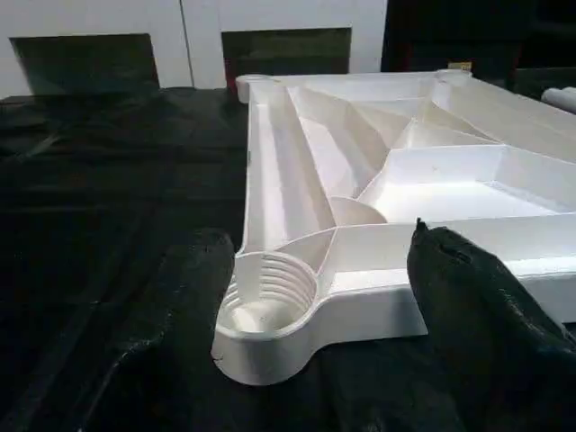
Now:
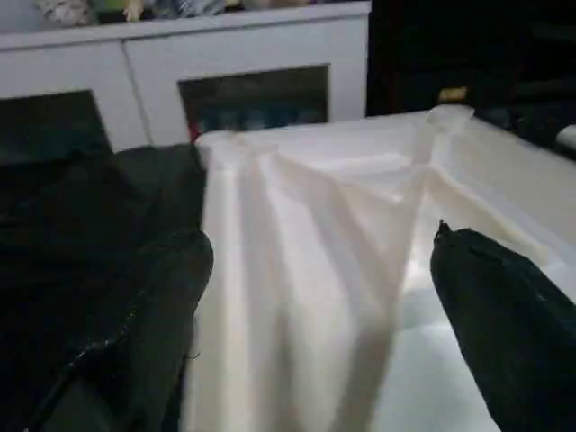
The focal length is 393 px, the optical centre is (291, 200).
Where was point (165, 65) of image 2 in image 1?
[212, 16]
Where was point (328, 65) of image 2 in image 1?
[349, 28]
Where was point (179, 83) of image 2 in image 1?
[222, 33]
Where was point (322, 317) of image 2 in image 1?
[337, 179]
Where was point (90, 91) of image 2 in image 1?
[147, 34]
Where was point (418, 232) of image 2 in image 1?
[414, 132]
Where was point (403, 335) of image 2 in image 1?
[395, 189]
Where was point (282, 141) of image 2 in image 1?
[309, 81]
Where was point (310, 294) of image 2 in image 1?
[328, 169]
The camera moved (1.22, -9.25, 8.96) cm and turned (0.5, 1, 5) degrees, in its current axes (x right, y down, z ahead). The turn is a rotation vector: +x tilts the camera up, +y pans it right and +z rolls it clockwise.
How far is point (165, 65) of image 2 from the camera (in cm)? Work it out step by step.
Match in image 1: (212, 16)
Lens distortion: small
With the camera's turn undone = (212, 16) rotated by (-0.5, -1, -5) degrees = (190, 27)
Shift in y = 27 − 65 = -38 px
Pixels from centre = 27 − 200 = -173 px
Depth = (focal length × move down − pixels from centre × move ahead) / shift = (393 × (-9.25) − (-173) × 8.96) / (-38) = (-3635.25 − (-1550.08)) / (-38) = -2085.17 / (-38) = 54.9 cm
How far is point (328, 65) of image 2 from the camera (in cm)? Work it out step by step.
Match in image 1: (349, 28)
Lens distortion: small
With the camera's turn undone = (349, 28) rotated by (-0.5, -1, -5) degrees = (327, 28)
Shift in y = 28 − 65 = -37 px
Pixels from centre = 28 − 200 = -172 px
Depth = (focal length × move down − pixels from centre × move ahead) / shift = (393 × (-9.25) − (-172) × 8.96) / (-37) = (-3635.25 − (-1541.12)) / (-37) = -2094.13 / (-37) = 56.6 cm
